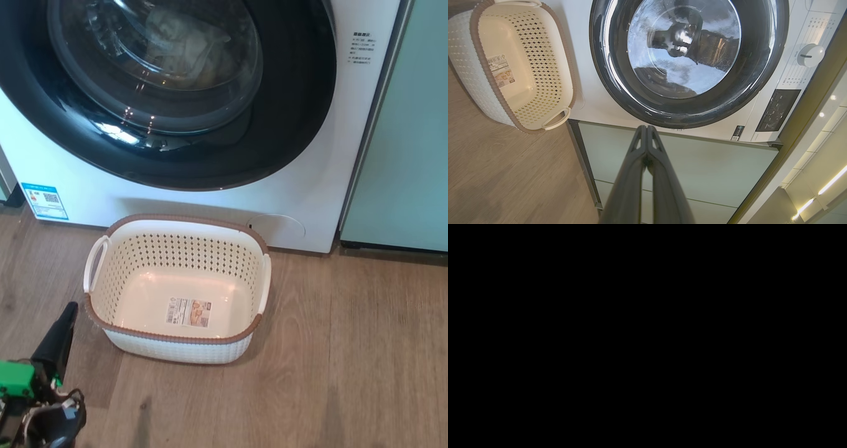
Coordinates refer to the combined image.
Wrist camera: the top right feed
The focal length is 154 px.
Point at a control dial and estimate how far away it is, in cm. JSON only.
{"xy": [809, 55], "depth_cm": 37.2}
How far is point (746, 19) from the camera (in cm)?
36.2
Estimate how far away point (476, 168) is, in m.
0.379
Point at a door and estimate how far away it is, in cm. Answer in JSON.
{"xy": [762, 62], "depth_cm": 37.9}
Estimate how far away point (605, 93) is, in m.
0.554
